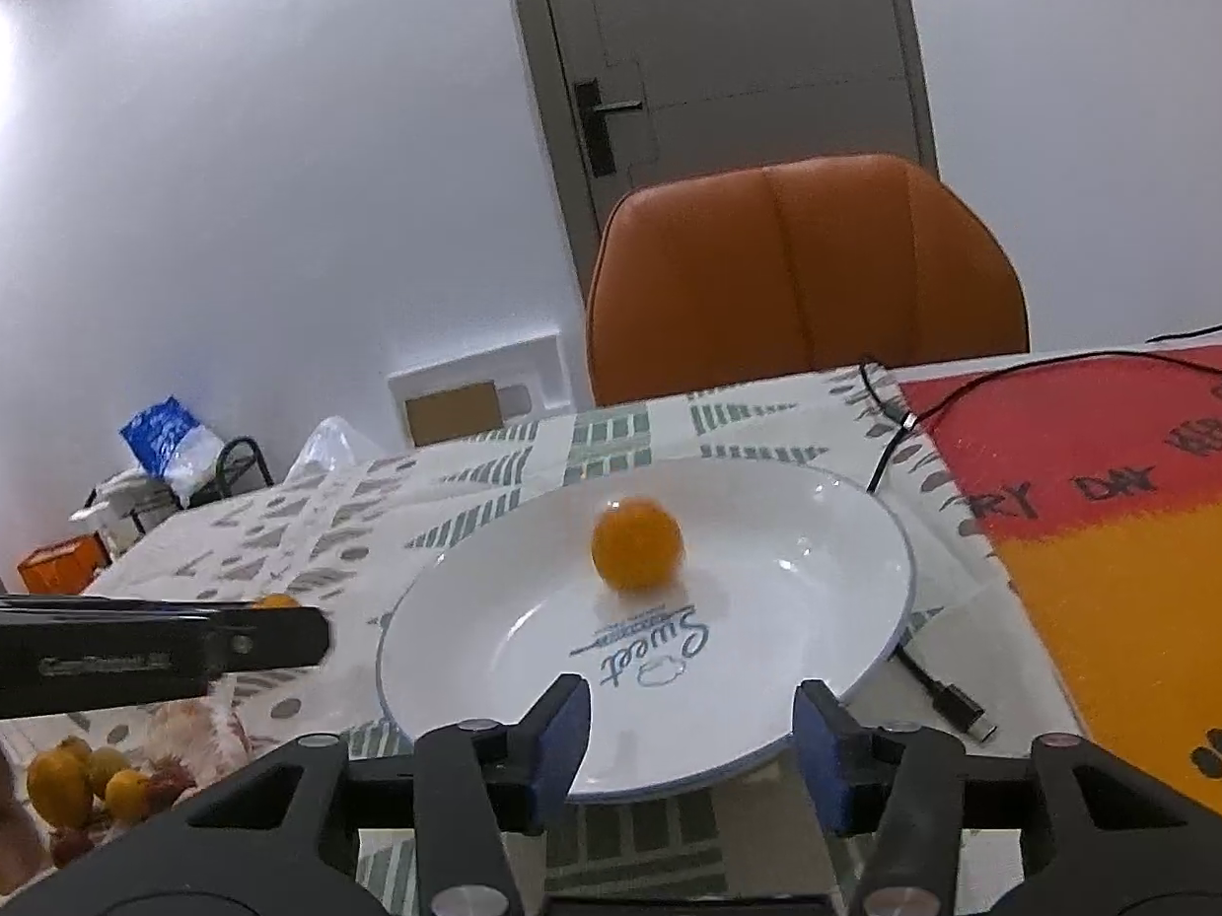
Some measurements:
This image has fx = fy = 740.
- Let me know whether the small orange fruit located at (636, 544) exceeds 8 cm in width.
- No
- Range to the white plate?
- ~30.1 cm
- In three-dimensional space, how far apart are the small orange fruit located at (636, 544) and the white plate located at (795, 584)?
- ~6.8 cm
